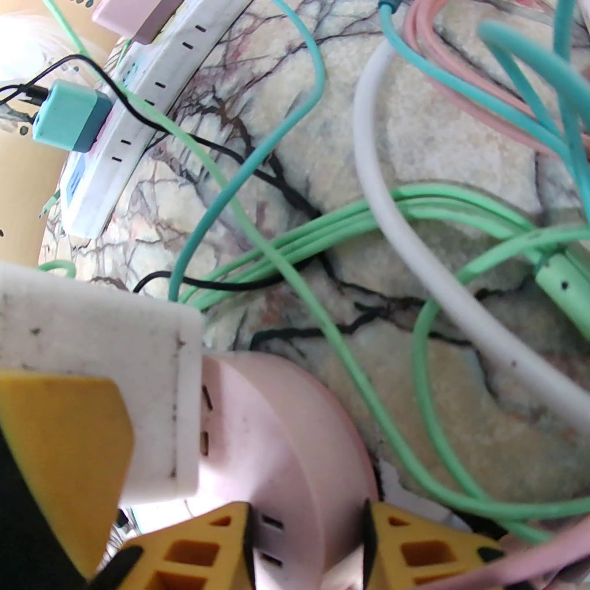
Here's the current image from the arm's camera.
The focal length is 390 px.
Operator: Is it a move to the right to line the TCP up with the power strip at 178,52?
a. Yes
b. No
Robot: b
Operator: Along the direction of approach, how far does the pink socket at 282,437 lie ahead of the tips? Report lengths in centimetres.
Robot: 0.6 centimetres
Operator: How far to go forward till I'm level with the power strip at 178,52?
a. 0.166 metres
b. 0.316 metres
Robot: a
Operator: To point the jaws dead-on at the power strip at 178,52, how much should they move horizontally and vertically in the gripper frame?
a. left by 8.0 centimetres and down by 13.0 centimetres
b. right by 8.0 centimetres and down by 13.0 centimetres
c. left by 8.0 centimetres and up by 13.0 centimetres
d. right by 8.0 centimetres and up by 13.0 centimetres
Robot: c
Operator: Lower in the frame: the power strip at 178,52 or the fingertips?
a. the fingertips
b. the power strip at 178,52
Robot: a
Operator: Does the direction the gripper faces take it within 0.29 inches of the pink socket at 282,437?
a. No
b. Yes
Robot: a
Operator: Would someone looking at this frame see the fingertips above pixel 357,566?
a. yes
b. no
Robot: a
